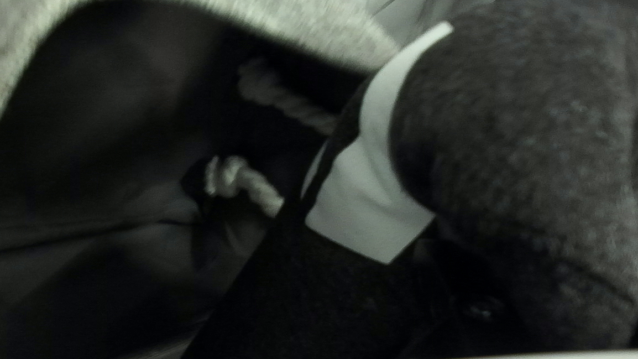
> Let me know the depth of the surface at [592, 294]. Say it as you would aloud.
eleven centimetres
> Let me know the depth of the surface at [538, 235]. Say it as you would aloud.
eleven centimetres
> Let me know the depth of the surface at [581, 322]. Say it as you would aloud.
eleven centimetres
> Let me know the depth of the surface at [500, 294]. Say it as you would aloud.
twelve centimetres
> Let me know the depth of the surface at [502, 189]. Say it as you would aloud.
eleven centimetres
